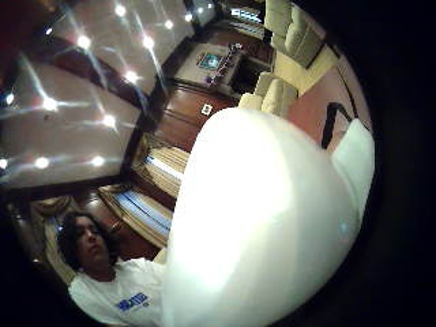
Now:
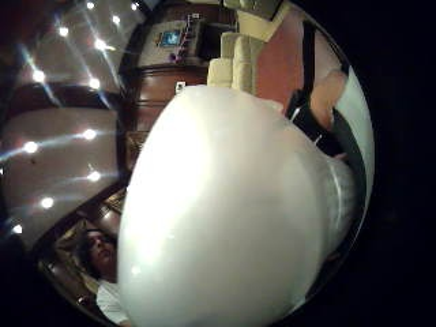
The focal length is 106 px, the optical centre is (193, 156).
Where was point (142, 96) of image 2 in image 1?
[169, 105]
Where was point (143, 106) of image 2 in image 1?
[167, 115]
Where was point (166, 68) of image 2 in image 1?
[199, 88]
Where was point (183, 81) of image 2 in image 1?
[211, 105]
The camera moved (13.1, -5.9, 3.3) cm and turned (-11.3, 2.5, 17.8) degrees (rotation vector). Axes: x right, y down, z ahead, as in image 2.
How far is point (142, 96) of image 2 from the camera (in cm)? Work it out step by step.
Same point in image 1: (169, 105)
Lens distortion: too large to triangulate
Estimated depth ≈ 342.7 cm
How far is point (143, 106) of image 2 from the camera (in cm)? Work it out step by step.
Same point in image 1: (167, 115)
Lens distortion: too large to triangulate
Estimated depth ≈ 355.7 cm
